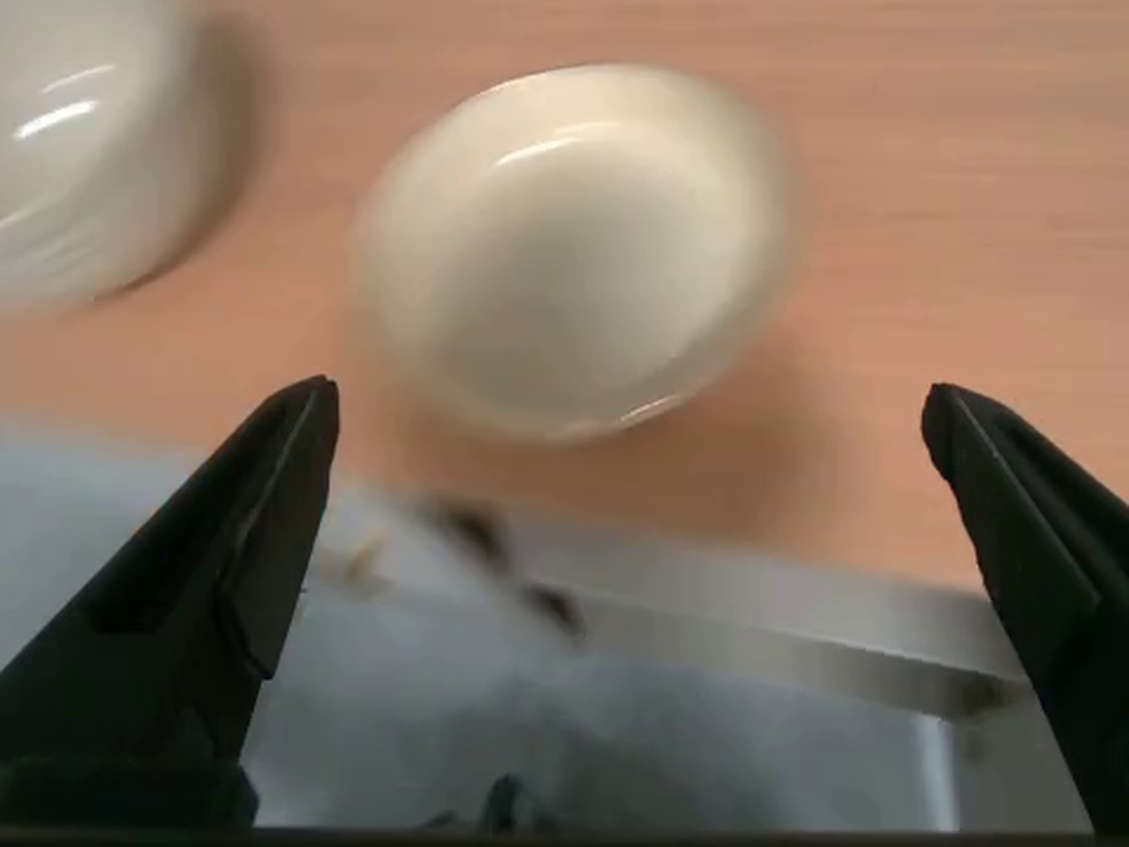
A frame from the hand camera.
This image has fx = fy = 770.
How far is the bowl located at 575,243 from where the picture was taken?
280 mm

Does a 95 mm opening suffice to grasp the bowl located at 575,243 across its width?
no

